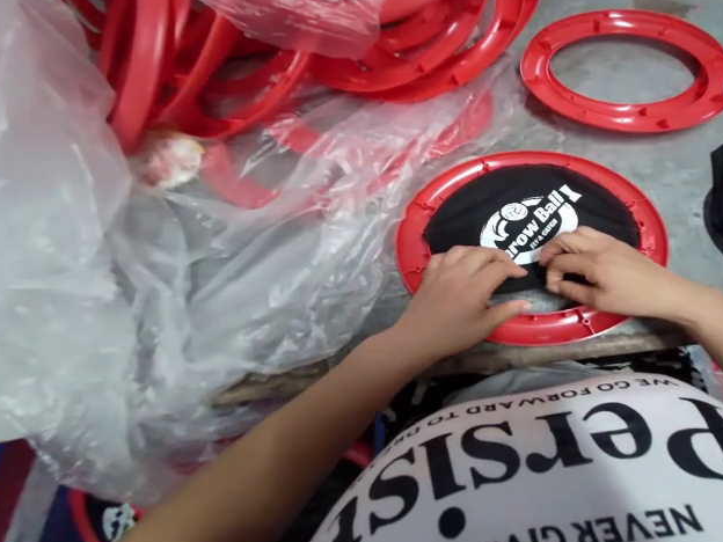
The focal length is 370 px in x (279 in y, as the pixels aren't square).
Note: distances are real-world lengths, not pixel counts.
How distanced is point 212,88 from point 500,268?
1.885ft

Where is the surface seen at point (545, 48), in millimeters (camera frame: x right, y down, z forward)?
(238, -410, 402)

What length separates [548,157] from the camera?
37.9cm

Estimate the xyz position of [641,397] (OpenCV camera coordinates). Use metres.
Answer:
(0.162, 0.104, 0.196)

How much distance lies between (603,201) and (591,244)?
4.17 inches

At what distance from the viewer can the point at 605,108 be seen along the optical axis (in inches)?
14.90

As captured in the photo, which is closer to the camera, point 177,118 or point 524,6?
point 524,6

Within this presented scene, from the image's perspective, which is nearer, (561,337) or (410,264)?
(561,337)

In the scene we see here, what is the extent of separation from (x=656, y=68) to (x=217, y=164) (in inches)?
25.10

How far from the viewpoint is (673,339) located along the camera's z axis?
0.996ft

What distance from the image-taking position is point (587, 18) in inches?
15.79

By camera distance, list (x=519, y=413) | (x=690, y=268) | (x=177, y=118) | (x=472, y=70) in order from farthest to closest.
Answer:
(x=177, y=118) > (x=472, y=70) > (x=690, y=268) > (x=519, y=413)

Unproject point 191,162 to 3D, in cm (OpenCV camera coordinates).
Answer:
(-20.6, -18.8, 55.2)

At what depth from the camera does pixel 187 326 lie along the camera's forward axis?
446 mm

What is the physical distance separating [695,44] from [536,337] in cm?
58.6

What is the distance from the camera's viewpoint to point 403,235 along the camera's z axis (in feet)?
1.398

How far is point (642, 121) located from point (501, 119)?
18.6 cm

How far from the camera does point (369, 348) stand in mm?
328

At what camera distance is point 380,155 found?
16.00 inches

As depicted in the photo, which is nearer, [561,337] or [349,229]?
[561,337]

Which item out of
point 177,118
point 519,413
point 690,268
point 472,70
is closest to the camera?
point 519,413

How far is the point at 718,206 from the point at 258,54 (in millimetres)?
723

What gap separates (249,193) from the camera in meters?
0.505
